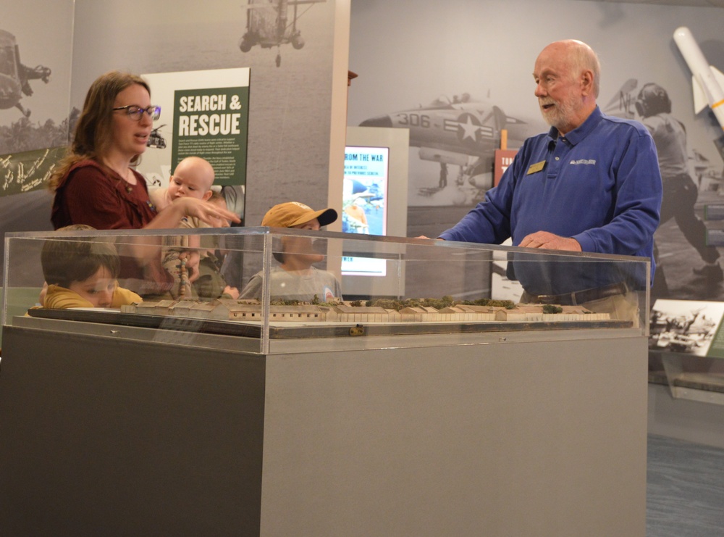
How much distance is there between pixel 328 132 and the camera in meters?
3.98

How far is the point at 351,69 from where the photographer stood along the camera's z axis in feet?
23.3

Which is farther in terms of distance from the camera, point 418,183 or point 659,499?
point 418,183

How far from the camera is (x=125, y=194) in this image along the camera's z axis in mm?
2131

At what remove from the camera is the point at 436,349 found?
51.9 inches

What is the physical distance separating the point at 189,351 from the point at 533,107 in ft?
21.2

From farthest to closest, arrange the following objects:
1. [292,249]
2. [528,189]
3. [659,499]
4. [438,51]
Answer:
[438,51], [659,499], [528,189], [292,249]

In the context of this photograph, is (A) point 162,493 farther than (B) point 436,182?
No

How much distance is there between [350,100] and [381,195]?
100cm

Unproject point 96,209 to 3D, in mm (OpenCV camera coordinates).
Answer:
(-733, -162, 2025)

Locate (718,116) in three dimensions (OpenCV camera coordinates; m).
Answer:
(3.35, -1.43, 6.88)

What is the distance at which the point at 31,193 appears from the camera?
177 inches

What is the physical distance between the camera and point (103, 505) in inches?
48.3

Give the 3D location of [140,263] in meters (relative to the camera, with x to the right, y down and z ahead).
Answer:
(-0.38, -0.01, 1.27)

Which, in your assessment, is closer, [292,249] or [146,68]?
[292,249]

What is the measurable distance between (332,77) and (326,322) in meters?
2.98

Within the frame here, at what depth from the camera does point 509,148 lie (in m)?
7.08

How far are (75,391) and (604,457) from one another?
121cm

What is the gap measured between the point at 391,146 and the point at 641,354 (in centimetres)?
512

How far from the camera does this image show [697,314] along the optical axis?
647 centimetres

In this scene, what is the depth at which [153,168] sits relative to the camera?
14.0 ft

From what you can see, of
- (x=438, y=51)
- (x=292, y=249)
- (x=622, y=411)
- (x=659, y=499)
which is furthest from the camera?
(x=438, y=51)

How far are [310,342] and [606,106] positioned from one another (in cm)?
662
